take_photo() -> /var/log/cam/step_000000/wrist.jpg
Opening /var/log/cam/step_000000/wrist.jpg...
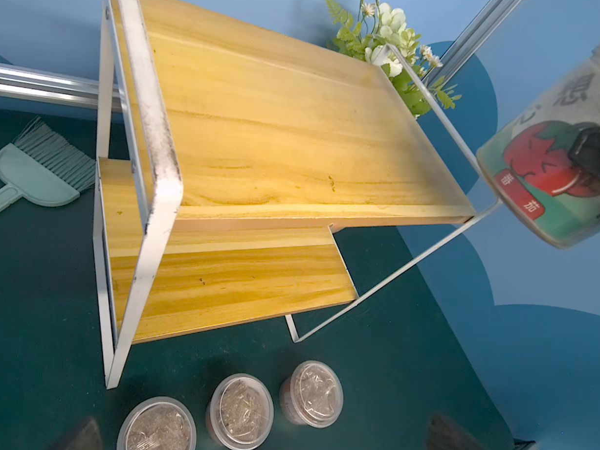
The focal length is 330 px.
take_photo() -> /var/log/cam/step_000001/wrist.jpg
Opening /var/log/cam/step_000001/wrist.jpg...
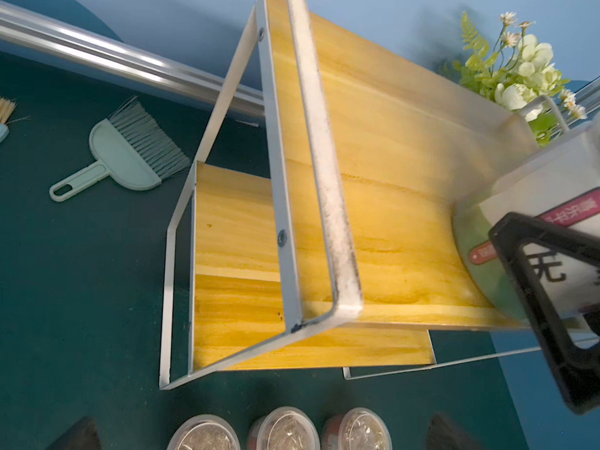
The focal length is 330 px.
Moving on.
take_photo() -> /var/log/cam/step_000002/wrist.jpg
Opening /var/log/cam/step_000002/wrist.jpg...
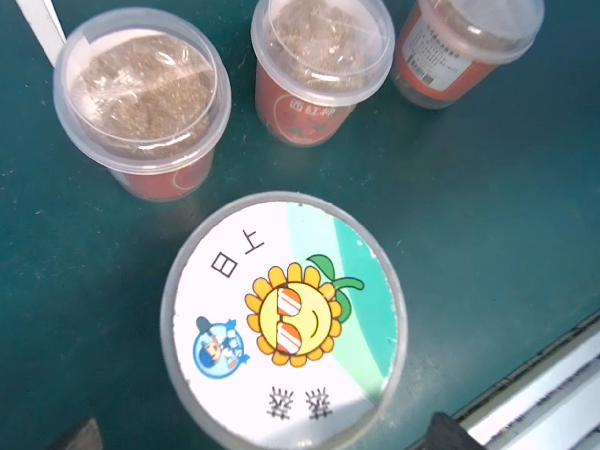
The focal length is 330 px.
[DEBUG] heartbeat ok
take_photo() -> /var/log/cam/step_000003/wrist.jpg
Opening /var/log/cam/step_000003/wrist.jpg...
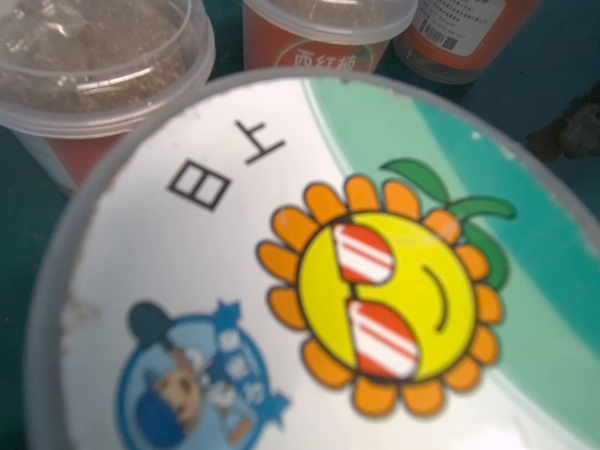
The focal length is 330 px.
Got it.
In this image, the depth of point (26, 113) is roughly 7.3cm.
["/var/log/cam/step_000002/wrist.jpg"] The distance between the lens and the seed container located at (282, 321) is 10.5cm.
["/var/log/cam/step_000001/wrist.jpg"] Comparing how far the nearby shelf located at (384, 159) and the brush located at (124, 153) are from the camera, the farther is the brush.
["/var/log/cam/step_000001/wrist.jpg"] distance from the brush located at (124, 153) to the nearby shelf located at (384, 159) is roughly 40.1cm
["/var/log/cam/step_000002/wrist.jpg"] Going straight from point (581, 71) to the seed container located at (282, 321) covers 36.1cm.
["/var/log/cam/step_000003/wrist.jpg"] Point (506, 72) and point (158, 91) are 23.4cm apart.
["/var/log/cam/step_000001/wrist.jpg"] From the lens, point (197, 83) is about 47.8cm away.
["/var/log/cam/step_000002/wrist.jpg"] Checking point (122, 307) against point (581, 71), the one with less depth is point (122, 307).
